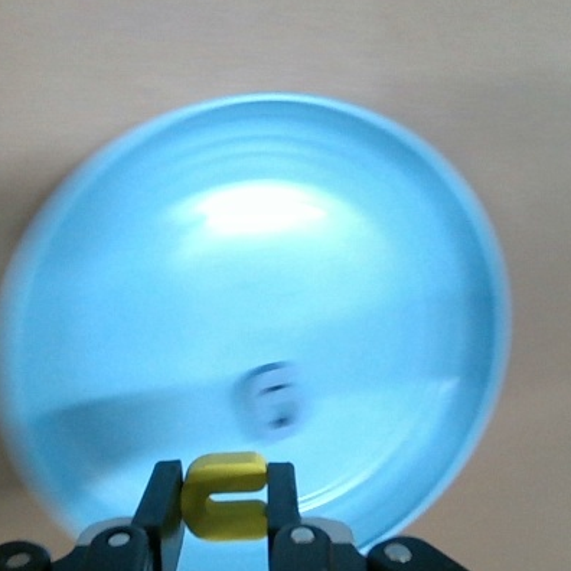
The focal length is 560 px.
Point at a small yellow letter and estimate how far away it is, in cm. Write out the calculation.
Position in the image: (201, 511)
Opposite edges: (224, 453), (224, 541)
Size in the image = 541 - 453 = 88 px
Physical size ~ 2.2 cm
Distance from the camera = focal length * physical size / size in the image = 560 * 2.2 / 88 = 14.0 cm
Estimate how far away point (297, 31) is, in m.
0.216
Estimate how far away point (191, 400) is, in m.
0.230
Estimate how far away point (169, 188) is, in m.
0.209
